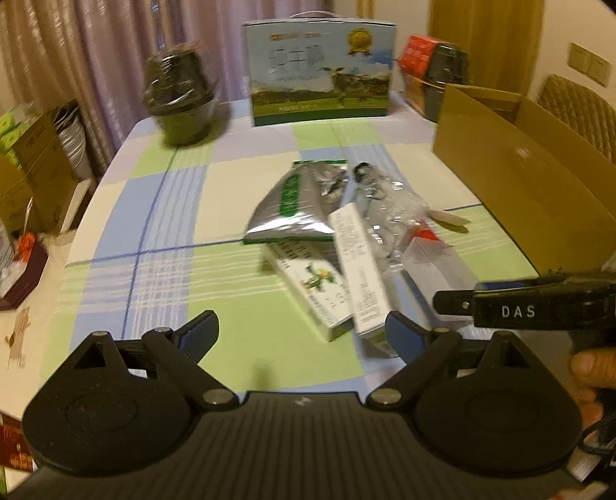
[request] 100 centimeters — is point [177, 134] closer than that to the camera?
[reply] Yes.
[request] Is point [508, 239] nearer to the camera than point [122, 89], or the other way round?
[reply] When point [122, 89] and point [508, 239] are compared by distance to the camera, the closer is point [508, 239].
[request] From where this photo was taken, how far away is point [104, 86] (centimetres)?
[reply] From the viewpoint of this photo, point [104, 86] is 100.6 centimeters away.
